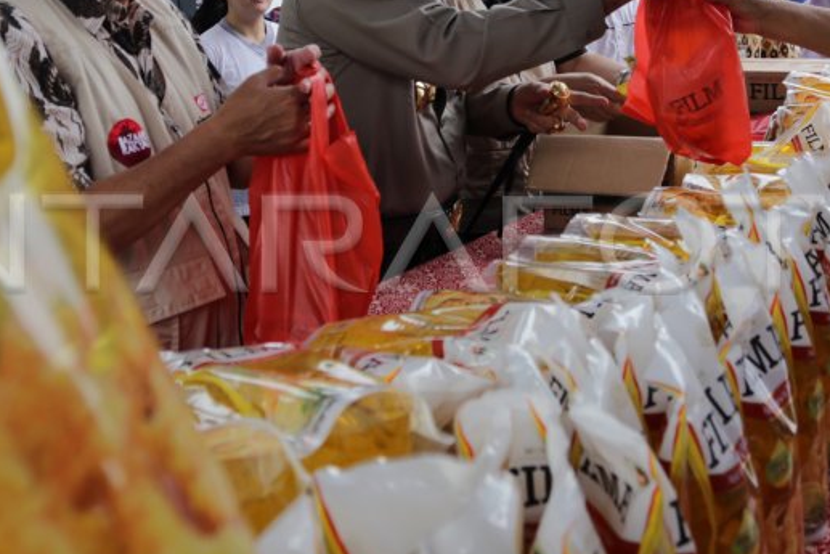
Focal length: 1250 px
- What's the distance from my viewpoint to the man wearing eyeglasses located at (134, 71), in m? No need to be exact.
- 1.7 metres
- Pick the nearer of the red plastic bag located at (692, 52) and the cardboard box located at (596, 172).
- the red plastic bag
